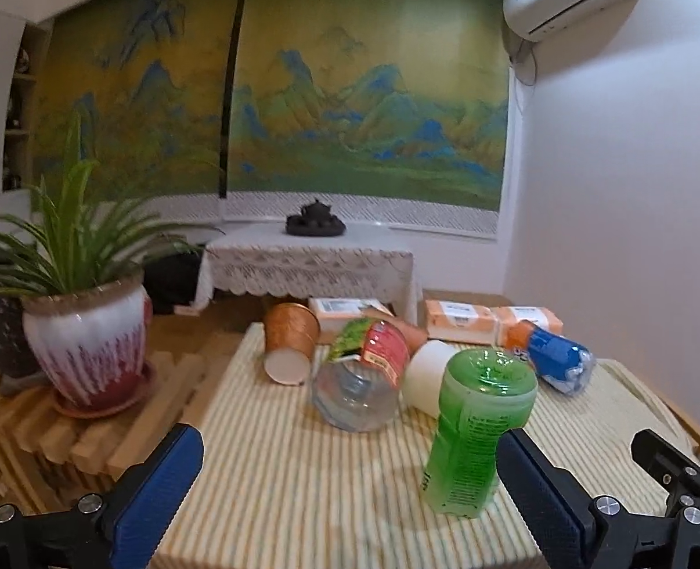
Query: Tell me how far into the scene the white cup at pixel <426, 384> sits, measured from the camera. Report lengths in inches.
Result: 12.9 in
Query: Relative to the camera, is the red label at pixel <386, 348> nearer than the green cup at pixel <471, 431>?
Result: no
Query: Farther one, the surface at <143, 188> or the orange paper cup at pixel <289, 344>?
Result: the surface at <143, 188>
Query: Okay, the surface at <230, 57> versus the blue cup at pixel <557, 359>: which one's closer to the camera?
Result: the blue cup at pixel <557, 359>
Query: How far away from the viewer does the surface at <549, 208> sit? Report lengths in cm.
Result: 149.9 cm
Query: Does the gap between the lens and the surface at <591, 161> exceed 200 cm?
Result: no
